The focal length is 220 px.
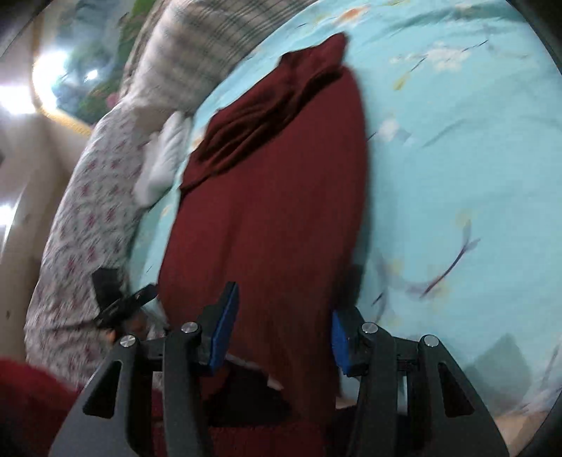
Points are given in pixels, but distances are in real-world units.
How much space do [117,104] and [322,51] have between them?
1103 millimetres

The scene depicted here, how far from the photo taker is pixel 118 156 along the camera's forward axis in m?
0.673

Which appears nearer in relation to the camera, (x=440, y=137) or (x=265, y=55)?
(x=440, y=137)

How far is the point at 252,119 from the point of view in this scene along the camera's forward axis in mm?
279

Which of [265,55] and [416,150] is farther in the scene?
[265,55]

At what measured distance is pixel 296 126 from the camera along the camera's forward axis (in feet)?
0.718

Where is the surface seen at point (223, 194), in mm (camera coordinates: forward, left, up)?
(289, 77, 53)

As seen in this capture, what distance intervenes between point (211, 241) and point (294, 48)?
1.433ft

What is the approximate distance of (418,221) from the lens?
0.088 meters

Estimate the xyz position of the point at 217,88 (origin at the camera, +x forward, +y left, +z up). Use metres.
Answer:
(0.575, 0.202, 0.475)

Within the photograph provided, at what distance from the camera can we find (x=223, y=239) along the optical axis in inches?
9.44

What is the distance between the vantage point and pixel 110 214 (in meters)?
0.618

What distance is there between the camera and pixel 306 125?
0.671 ft

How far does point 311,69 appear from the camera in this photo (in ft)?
0.816

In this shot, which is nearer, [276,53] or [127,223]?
[276,53]

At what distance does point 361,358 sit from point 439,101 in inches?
5.78

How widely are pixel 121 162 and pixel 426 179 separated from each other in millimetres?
977

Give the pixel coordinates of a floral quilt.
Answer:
[87,225]
